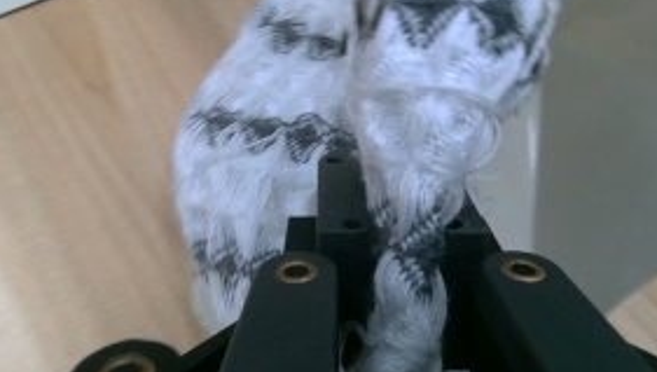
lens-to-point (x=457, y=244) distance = 7.8 centimeters
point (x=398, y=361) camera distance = 7.5 centimeters
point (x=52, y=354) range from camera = 10.9 centimeters
